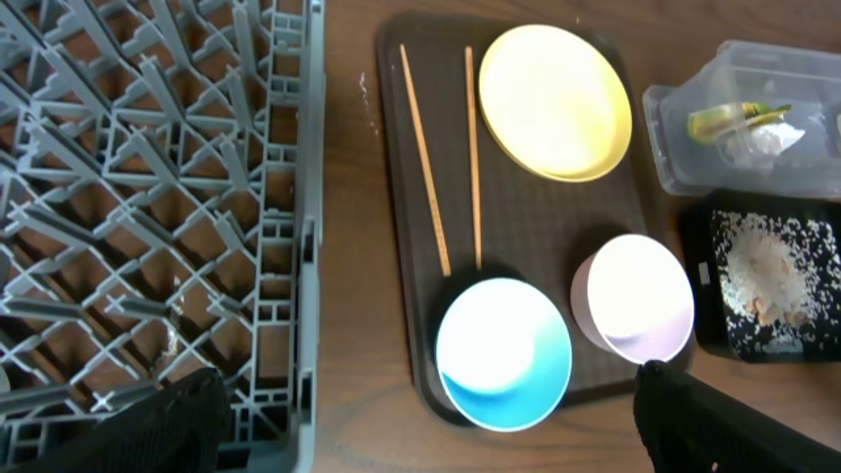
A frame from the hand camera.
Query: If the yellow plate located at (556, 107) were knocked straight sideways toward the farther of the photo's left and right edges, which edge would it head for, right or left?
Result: left
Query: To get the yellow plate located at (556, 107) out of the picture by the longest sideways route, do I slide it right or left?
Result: left
